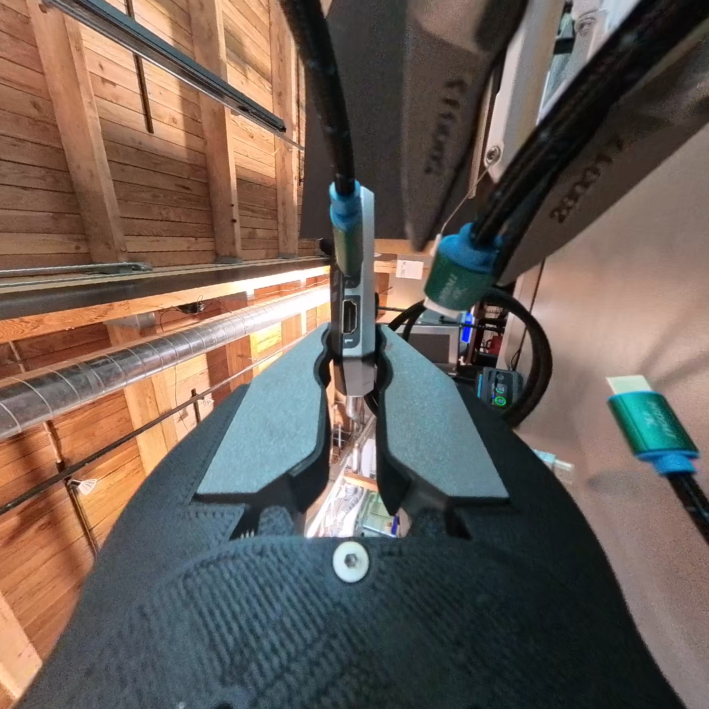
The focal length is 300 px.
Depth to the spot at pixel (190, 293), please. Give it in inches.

Looks like 81.4 in.

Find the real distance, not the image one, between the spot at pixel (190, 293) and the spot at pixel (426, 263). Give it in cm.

About 380.6 cm apart.

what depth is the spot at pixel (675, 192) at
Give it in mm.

161 mm.

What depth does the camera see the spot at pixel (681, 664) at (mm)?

112 mm.

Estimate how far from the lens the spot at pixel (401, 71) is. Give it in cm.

It's about 29.4 cm away.

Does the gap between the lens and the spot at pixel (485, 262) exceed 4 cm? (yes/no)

yes

